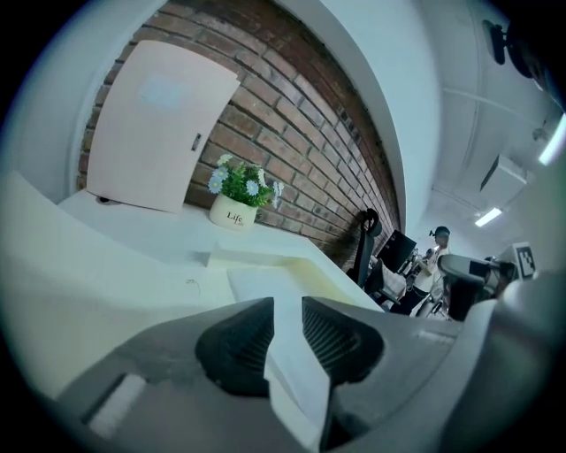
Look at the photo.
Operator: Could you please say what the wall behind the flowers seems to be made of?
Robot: Brick
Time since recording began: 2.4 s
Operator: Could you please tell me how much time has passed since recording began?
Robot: 2.4 s
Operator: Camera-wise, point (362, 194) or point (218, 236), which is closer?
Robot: Point (218, 236).
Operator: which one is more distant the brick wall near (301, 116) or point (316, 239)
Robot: Point (316, 239).
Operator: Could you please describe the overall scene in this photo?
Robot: A gripper with two dark, ridged fingers is in the foreground, facing a white surface that holds a shallow pale tray and a potted plant with flowers. Behind them are a brick wall and a pale panel with a dark handle. On the right, a person in a dark cap stands among equipment in a room with bright ceiling lights.
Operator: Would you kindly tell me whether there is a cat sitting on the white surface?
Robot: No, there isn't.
